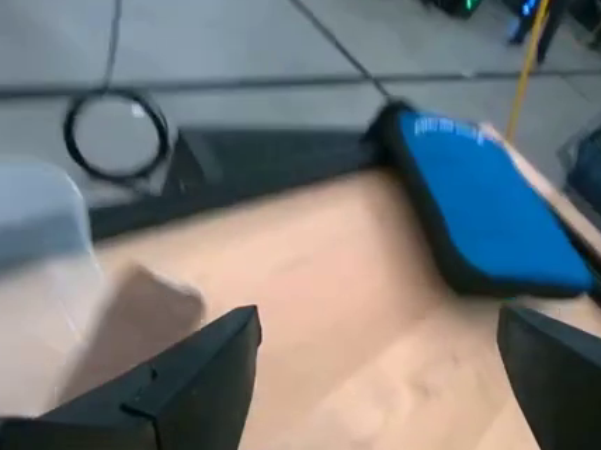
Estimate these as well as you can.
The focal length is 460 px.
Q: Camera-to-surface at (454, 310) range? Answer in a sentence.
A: Relative to the camera, the surface at (454, 310) sits at a depth of 0.40 metres.
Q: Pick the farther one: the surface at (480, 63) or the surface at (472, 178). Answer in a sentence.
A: From the camera's viewpoint, the farther of the surface at (480, 63) and the surface at (472, 178) is the surface at (480, 63).
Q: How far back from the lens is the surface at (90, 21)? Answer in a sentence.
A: The surface at (90, 21) lies at roughly 1.99 metres from the camera.
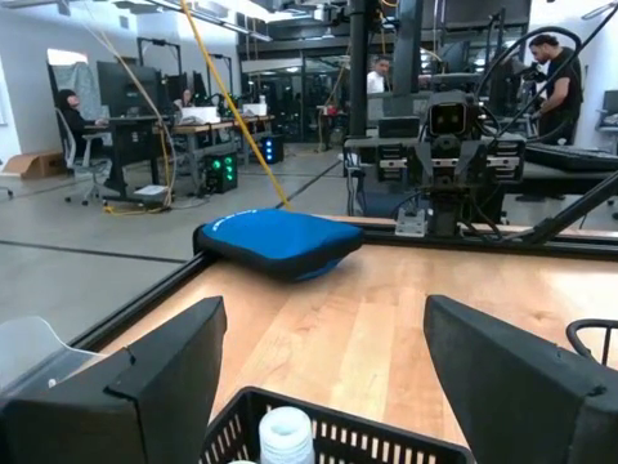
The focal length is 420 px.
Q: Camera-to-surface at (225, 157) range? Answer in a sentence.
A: Relative to the camera, the surface at (225, 157) sits at a depth of 4.99 metres.
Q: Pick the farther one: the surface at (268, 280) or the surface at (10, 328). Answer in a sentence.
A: From the camera's viewpoint, the farther of the surface at (268, 280) and the surface at (10, 328) is the surface at (268, 280).
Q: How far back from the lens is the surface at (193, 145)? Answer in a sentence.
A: The surface at (193, 145) lies at roughly 4.67 metres from the camera.
